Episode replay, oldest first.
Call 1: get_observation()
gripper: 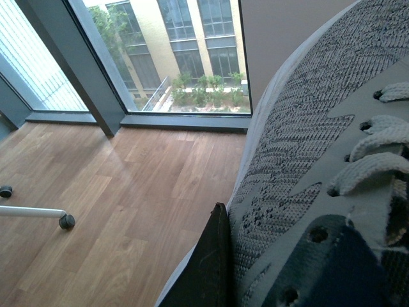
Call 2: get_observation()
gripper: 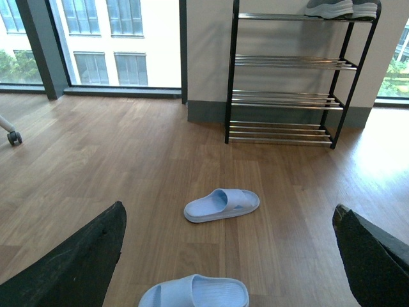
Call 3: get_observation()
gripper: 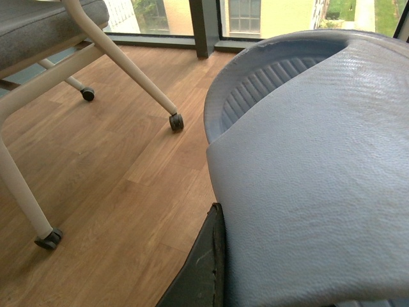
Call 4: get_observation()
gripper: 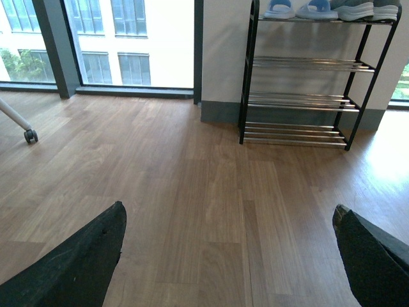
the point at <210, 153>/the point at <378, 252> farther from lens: point at <210, 153>
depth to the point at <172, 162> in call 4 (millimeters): 1036
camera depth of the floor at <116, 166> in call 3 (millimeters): 834
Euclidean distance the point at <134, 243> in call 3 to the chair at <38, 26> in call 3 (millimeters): 542
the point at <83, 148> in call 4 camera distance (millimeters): 1136
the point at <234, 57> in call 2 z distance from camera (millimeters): 993
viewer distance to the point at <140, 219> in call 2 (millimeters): 770
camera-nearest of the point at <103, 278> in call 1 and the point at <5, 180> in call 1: point at <103, 278> in call 1
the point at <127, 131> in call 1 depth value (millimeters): 1360
